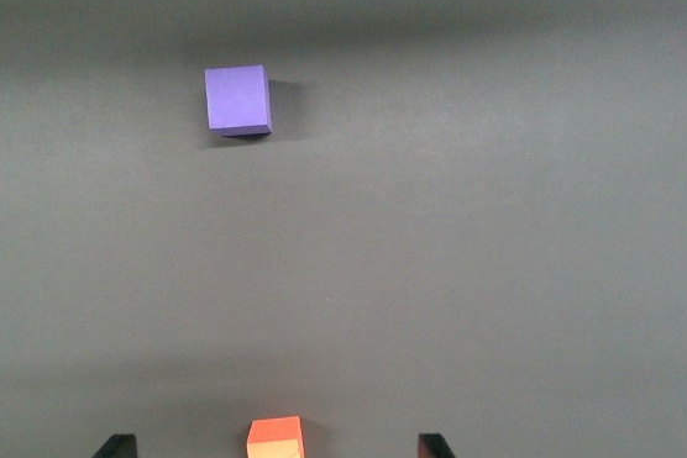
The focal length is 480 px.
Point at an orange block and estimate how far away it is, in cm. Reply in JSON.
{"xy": [276, 449], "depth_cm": 55.5}
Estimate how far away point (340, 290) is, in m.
0.585
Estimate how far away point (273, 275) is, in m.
0.584
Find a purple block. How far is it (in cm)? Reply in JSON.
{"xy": [237, 91], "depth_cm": 49.5}
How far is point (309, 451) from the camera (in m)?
0.619
